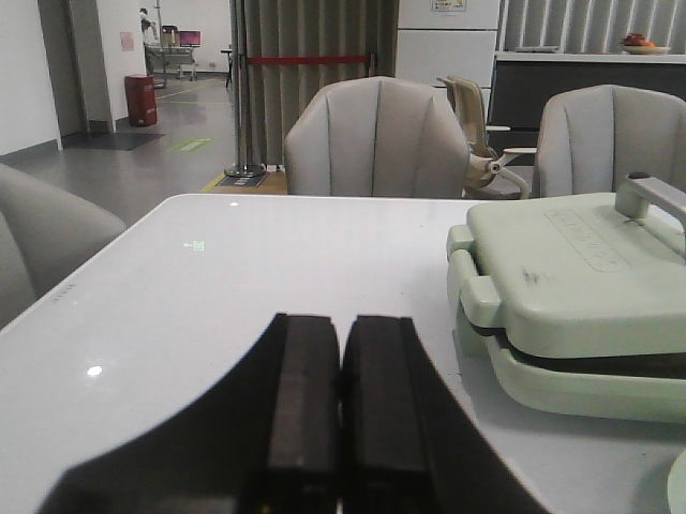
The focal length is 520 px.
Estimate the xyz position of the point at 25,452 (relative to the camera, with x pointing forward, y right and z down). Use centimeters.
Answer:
(35.9, -21.7, 14.9)

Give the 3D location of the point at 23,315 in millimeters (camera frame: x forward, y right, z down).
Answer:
(538, -326, 83)

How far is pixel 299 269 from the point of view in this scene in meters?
0.654

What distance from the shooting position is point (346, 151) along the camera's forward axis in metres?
1.506

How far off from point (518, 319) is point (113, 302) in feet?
1.382

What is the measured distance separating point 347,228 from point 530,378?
46.6cm

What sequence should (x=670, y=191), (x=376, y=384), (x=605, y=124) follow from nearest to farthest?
(x=376, y=384)
(x=670, y=191)
(x=605, y=124)

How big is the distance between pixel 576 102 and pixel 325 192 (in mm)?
699

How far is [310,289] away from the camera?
60.0 cm

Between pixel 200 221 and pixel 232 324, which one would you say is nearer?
pixel 232 324

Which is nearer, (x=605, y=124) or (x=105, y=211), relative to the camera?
(x=105, y=211)

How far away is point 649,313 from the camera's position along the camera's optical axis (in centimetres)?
33.6

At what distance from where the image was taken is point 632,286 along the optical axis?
361 mm

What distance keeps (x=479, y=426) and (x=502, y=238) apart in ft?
0.542

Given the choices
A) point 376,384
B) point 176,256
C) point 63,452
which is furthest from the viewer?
point 176,256

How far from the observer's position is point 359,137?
150.3 cm

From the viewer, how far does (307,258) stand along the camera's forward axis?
687 millimetres

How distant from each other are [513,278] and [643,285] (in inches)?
3.29

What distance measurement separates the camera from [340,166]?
4.965ft

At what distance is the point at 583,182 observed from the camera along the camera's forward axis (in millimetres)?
1362

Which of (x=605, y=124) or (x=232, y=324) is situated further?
(x=605, y=124)

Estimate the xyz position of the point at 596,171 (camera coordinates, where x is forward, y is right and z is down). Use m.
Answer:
(1.372, 0.654, -0.159)

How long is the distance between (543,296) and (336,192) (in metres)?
1.196
